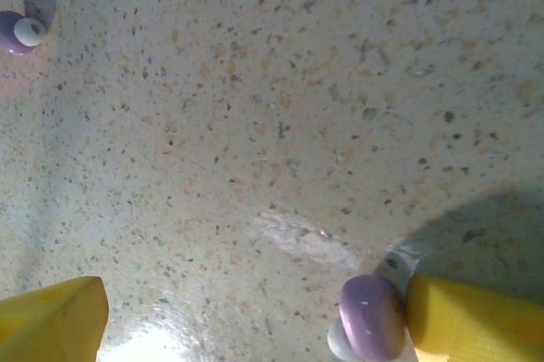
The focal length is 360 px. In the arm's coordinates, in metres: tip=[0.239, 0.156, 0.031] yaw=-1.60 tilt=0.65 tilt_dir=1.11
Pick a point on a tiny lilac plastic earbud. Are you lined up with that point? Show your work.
Tiny lilac plastic earbud: at (19, 32)
Spot straight below the gripper: (297, 260)
Gap right in the image ≈ -0.134 m
Gap up in the image ≈ 0.077 m
Image right, in the arm's axes = (cos(yaw), sin(yaw)) = (cos(-1.60), sin(-1.60)) = (-0.029, -1.000)
Image up, in the arm's axes = (-sin(yaw), cos(yaw)) = (1.000, -0.029)
Move = gap right × image right + gap up × image up = -0.134 × (-0.029, -1.000) + 0.077 × (1.000, -0.029) = (0.081, 0.132) m
Target = tip + move = (0.239, 0.156) + (0.081, 0.132) = (0.320, 0.288) m
Distance to move = √(0.081² + 0.132²) = 0.155 m
Lined up (within 0.02 m)? 0.155 ≥ 0.02, so no
